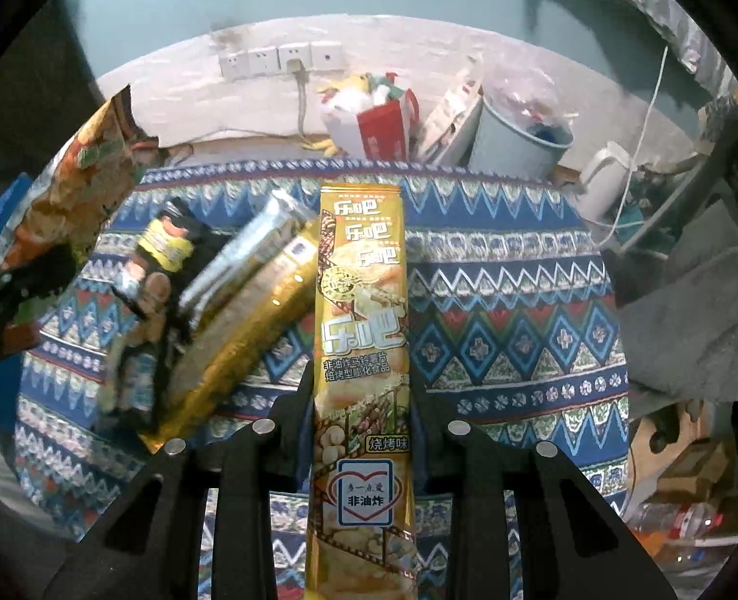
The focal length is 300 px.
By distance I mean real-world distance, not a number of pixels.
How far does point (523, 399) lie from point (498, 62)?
2.212 feet

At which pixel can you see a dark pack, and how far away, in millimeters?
(153, 299), 193 millimeters

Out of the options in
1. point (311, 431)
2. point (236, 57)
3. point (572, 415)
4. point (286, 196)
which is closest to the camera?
point (311, 431)

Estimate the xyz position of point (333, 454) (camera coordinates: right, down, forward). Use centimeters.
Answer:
(-1.2, 5.2, 9.0)

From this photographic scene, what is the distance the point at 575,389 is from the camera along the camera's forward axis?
0.180 metres

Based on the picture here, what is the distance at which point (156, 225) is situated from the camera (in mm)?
207

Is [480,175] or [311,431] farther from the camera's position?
[480,175]

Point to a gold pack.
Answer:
(249,333)

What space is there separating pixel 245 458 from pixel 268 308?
0.133m

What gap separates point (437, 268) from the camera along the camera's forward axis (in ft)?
0.766

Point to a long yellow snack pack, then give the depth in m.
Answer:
(360, 284), 0.118 m

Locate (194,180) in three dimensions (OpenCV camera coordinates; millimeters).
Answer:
(-176, -121, 246)

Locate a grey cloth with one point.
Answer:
[688,323]

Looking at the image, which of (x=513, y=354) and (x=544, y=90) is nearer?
(x=513, y=354)

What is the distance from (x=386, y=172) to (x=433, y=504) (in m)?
0.266

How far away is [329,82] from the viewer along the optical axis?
0.627 meters

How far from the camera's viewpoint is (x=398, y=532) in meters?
0.077

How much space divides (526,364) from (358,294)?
15.5 cm

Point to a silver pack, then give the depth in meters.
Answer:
[249, 246], 0.212 meters

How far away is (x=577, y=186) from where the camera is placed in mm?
719

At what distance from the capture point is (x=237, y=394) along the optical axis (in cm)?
19.5

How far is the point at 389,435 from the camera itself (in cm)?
9.3
